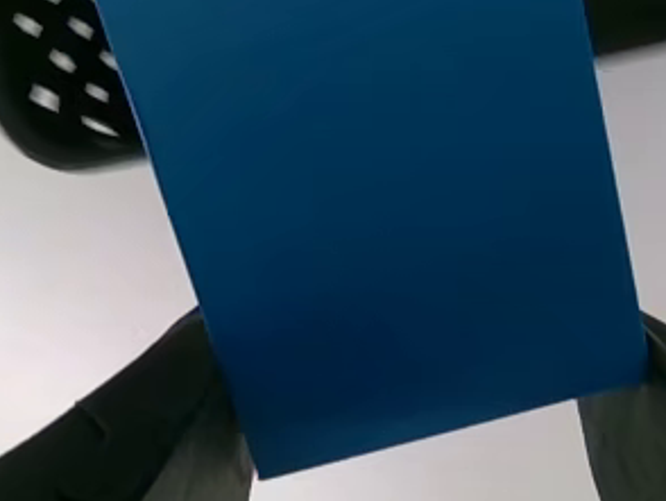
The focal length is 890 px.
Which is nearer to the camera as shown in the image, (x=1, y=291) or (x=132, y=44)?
(x=132, y=44)

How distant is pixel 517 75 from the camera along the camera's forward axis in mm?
79

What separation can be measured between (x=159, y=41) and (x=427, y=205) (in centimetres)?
2.8

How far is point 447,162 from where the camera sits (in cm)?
8.1

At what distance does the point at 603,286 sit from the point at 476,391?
0.051ft

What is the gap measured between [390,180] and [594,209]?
0.02 metres

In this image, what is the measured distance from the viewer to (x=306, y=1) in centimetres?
7.6

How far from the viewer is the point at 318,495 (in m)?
0.29

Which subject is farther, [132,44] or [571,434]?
[571,434]

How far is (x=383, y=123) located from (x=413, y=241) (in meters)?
0.01

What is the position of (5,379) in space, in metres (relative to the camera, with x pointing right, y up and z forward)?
(-0.117, -0.046, 0.321)

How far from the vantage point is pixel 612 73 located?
0.855 ft

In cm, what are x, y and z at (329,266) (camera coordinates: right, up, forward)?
(0.0, -0.1, 8.4)

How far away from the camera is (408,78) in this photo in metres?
0.08

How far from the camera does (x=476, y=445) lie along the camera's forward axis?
0.28 m

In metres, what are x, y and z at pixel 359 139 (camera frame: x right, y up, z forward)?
(0.002, 0.010, 0.080)

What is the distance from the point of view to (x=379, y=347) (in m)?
0.09

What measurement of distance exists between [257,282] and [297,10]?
0.03m

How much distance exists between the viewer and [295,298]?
3.32 inches

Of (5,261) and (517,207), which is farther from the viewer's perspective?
(5,261)

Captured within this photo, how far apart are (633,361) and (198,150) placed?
4.5cm
